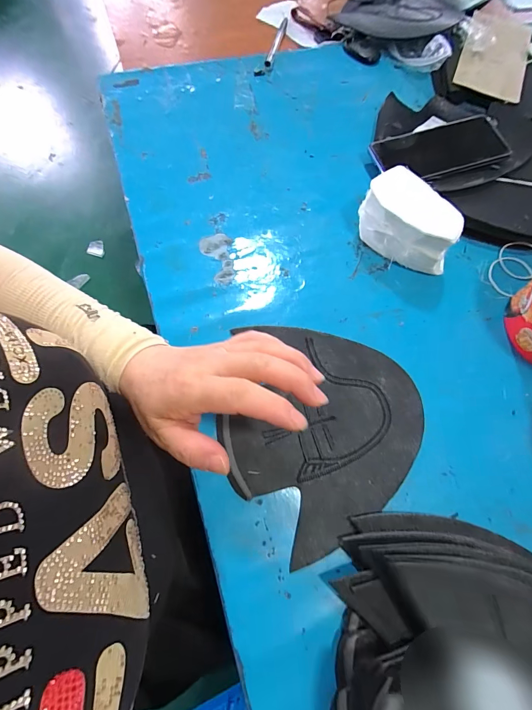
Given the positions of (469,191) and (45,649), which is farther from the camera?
(469,191)

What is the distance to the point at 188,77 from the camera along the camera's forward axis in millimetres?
452

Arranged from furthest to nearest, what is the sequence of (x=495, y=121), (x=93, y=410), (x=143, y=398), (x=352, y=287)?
(x=495, y=121), (x=352, y=287), (x=143, y=398), (x=93, y=410)

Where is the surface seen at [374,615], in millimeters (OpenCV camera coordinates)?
(80, 192, 248)

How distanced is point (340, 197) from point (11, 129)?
1.650m

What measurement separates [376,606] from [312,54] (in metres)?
0.673

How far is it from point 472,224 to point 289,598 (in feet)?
1.375

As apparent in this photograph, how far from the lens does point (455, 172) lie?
0.385 metres

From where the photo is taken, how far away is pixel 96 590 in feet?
0.523

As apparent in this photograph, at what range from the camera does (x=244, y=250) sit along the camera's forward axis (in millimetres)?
371

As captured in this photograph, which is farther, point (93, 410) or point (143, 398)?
point (143, 398)

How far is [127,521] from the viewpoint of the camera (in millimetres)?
194

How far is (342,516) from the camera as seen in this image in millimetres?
287

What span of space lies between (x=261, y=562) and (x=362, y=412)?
154 mm

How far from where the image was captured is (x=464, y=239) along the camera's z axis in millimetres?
388

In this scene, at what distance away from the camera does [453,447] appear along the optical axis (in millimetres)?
314

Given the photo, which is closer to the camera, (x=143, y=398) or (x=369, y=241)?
(x=143, y=398)

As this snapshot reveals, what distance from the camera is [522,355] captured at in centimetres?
34.5

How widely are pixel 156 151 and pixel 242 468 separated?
15.33 inches

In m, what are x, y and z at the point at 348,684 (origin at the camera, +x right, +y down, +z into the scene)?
(0.058, 0.231, 0.238)

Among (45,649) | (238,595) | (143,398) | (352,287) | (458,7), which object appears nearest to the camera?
(45,649)

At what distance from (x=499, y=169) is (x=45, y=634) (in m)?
0.557

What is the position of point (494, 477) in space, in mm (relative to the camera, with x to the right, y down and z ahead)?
(209, 112, 306)
